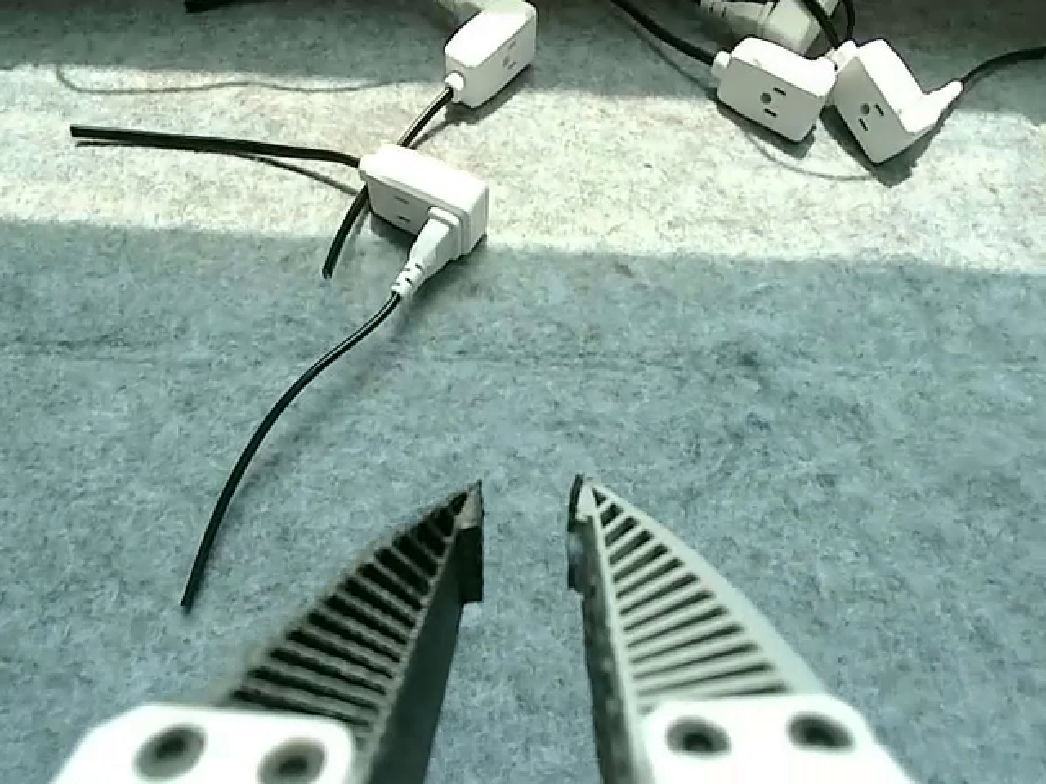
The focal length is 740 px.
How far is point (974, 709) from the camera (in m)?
0.25
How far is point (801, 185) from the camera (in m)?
0.33
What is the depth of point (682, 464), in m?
0.28
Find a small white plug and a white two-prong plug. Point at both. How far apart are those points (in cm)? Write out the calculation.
Small white plug: pixel (487, 53), depth ≈ 33.3 cm
White two-prong plug: pixel (427, 196), depth ≈ 28.3 cm
Gap in the image plane ≈ 8.0 cm
Depth gap = 33.3 − 28.3 = 5.0 cm
Total distance = √(gap in the image plane² + depth gap²) = √(8.0² + 5.0²) = 9.4 cm
